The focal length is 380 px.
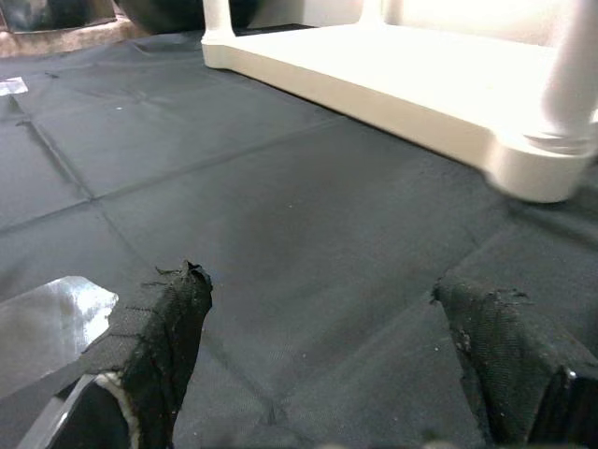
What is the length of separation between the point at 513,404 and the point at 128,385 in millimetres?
71

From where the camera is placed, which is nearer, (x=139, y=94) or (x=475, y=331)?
(x=475, y=331)

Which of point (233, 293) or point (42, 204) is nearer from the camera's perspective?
point (233, 293)

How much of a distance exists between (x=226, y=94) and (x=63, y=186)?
0.750 ft

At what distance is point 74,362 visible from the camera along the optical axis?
16.2 cm

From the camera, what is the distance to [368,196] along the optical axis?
266mm

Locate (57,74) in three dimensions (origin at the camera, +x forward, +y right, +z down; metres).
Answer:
(0.535, -0.344, -0.209)

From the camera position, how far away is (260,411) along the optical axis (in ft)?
0.472

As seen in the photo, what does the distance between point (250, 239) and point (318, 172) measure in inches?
3.71

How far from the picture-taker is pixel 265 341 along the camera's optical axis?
0.169 metres

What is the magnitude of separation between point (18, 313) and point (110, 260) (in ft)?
0.159

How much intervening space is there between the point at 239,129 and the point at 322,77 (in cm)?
11.5

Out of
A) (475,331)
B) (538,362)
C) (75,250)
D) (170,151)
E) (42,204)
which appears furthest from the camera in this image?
(170,151)

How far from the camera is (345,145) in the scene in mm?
337

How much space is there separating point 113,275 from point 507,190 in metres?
0.253

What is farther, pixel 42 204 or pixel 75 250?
pixel 42 204

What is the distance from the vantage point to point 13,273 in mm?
206

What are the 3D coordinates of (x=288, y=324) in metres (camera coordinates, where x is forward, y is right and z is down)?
(0.177, -0.007, 0.046)

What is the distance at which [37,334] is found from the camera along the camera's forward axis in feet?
0.570

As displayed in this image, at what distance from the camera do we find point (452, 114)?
0.304 m

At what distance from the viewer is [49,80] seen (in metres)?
0.509

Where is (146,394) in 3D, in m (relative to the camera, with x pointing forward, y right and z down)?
(0.069, -0.028, 0.031)

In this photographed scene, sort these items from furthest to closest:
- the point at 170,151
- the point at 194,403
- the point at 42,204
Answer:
the point at 170,151 → the point at 42,204 → the point at 194,403
